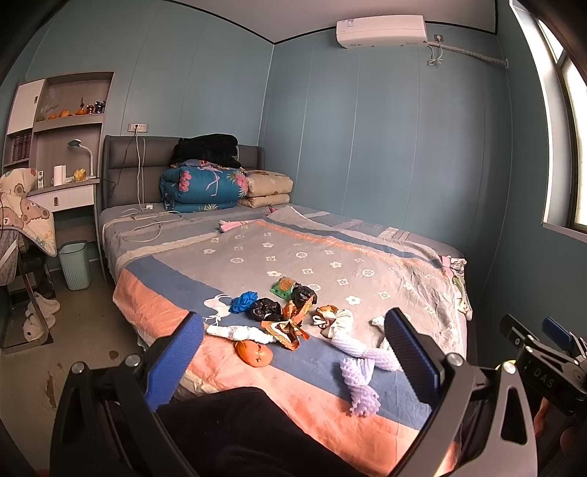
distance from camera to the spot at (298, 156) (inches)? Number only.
89
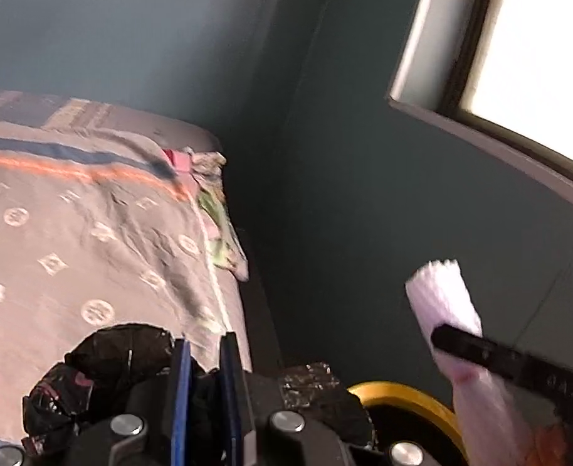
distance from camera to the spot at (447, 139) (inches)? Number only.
29
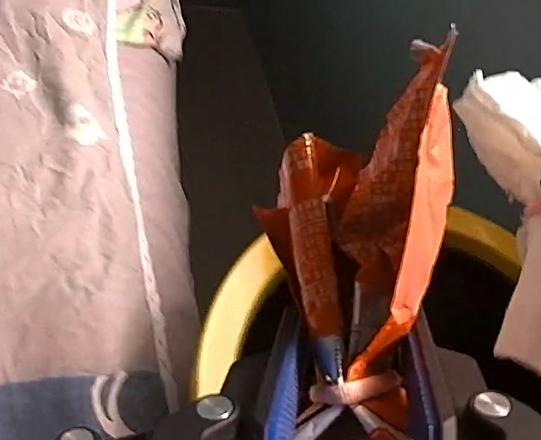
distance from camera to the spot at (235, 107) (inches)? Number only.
48
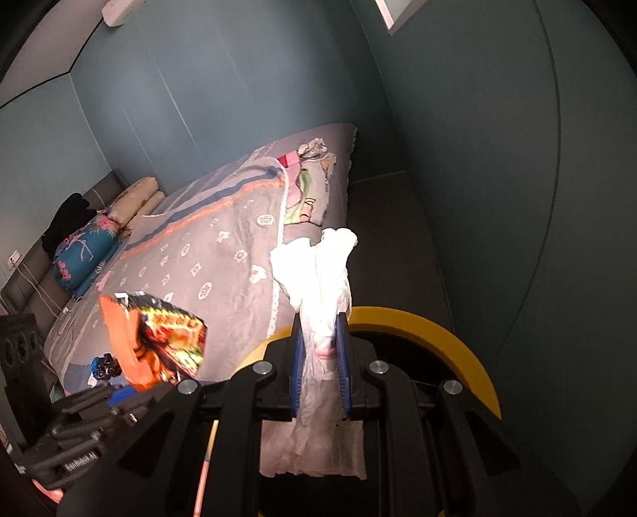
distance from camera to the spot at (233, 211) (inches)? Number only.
29
